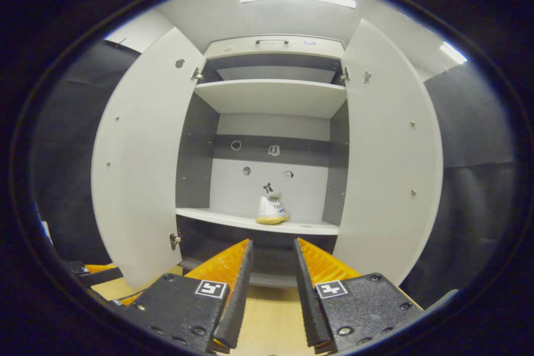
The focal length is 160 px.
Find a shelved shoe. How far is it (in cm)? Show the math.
Pixel: (272, 209)
Opposite edges: (256, 216), (283, 204)
Size in the image = sqrt((283 - 256)^2 + (216 - 204)^2) = 30 px
True size ≈ 7.7 cm
Depth = focal length * true size / size in the image = 160 * 7.7 / 30 = 41.1 cm
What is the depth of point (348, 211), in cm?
33.4
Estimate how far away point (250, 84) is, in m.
0.41
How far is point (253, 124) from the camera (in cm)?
65.0
